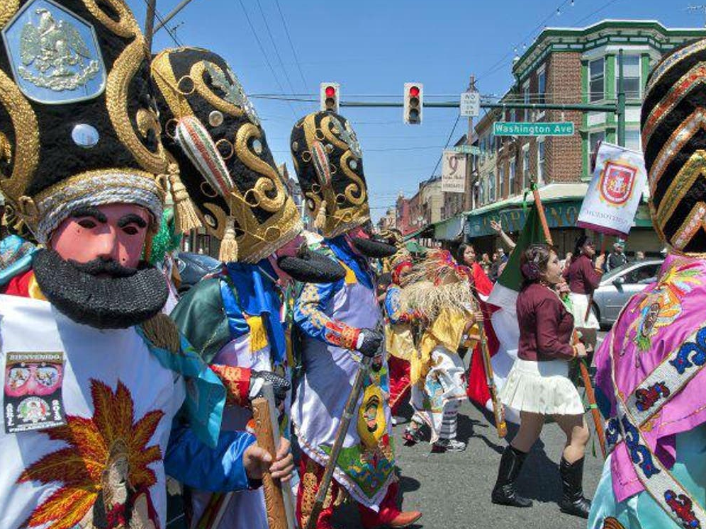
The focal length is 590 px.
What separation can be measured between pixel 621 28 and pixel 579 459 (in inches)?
898

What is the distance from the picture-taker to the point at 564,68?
2343 cm

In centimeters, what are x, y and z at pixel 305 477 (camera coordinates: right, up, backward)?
(-32, -142, -393)

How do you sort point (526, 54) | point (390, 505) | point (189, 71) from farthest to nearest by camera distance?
point (526, 54) > point (390, 505) > point (189, 71)

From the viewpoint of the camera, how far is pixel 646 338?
2.18m

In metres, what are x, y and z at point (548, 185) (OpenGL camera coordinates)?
(8.14, 3.28, -24.10)

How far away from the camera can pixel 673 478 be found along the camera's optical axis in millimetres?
2014

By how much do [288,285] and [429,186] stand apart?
63.5m

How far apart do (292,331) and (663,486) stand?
2.34 meters

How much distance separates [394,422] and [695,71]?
5409mm

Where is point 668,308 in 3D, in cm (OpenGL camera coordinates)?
(116, -16, -211)

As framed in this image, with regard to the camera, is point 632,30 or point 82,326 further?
point 632,30

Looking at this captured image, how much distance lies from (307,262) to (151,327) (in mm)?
1358

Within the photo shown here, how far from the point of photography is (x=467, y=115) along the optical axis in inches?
549

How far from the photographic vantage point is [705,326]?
1957mm

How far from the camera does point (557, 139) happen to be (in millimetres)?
23771

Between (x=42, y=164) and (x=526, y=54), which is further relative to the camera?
(x=526, y=54)

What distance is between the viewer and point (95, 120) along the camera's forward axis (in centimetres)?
153

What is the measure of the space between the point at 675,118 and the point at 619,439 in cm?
126

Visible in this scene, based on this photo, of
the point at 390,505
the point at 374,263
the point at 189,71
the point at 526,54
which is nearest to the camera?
the point at 189,71

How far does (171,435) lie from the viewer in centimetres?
195

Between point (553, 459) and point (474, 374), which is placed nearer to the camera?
point (553, 459)

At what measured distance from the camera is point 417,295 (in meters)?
6.06
